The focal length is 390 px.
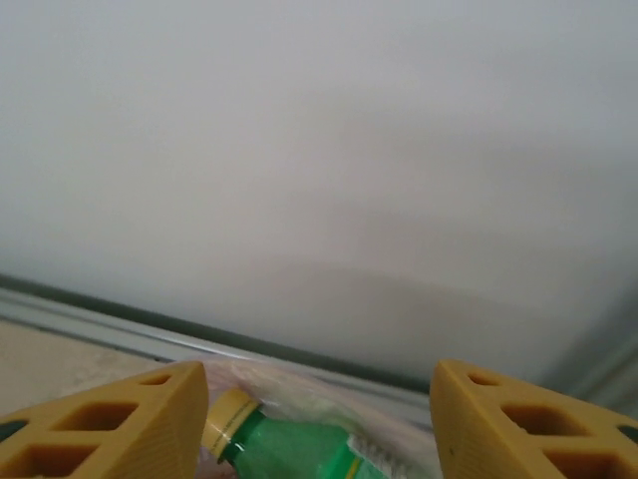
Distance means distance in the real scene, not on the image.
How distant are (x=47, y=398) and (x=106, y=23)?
16.84 inches

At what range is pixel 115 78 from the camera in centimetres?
37.0

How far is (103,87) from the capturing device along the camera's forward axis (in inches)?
14.95

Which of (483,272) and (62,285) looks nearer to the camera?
(483,272)

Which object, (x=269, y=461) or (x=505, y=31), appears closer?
(x=269, y=461)

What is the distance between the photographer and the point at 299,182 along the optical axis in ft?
1.30

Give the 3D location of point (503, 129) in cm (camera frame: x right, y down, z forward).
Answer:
(15.0, -8.6, 31.3)

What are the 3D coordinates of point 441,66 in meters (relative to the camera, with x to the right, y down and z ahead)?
(0.094, -0.128, 0.293)

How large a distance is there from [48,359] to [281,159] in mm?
413

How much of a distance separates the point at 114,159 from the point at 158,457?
17.31 inches

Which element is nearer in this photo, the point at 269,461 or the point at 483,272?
the point at 269,461

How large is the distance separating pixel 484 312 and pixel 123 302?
547 mm

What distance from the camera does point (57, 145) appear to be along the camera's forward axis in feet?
1.46

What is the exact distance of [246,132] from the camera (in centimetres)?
37.4

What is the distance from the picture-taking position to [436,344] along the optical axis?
51.1cm

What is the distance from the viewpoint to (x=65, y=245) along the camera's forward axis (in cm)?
57.6

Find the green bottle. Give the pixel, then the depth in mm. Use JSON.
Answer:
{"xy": [298, 449], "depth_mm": 180}

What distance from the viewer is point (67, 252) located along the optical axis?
23.09 inches
